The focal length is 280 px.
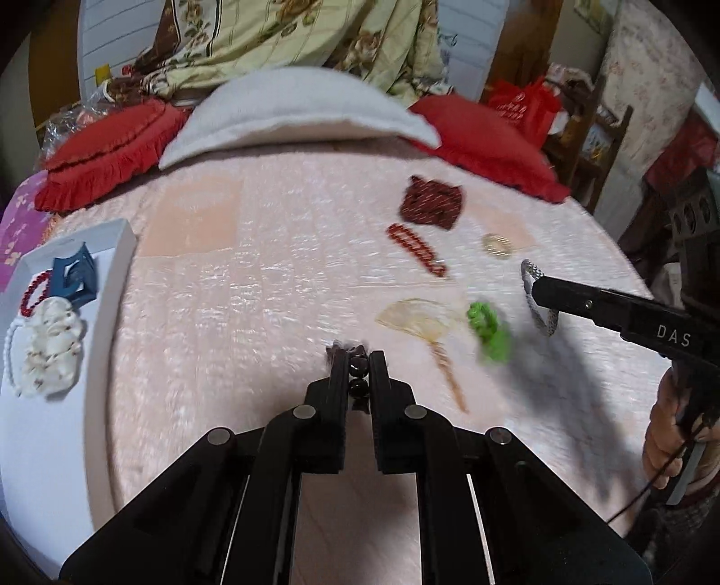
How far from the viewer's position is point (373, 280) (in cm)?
23.9

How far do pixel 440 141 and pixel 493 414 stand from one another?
1.523 feet

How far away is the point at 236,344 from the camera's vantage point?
0.183 metres

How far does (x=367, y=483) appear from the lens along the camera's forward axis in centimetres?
13.9

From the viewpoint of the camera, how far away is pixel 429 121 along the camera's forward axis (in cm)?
46.4

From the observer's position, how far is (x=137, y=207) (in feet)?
0.841

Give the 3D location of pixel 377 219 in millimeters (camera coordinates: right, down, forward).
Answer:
(24, -81, 294)

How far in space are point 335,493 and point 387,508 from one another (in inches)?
1.33

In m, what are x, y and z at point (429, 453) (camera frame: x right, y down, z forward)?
(0.019, 0.041, 0.062)

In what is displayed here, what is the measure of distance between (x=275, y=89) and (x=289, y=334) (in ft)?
1.193

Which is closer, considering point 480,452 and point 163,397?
point 480,452

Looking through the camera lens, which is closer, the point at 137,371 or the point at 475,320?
the point at 137,371

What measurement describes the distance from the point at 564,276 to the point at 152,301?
0.468m

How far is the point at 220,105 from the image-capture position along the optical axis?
1.004ft

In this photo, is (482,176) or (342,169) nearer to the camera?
(342,169)

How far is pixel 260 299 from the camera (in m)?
0.210

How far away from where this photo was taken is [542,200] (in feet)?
1.436

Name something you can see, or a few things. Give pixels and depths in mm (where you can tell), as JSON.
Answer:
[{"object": "cream scrunchie", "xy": [49, 351]}, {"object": "white pillow", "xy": [293, 112], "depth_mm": 318}, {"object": "bed", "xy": [279, 288], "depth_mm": 219}, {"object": "blue clip", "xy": [74, 281]}, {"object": "white tray", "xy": [114, 288]}]
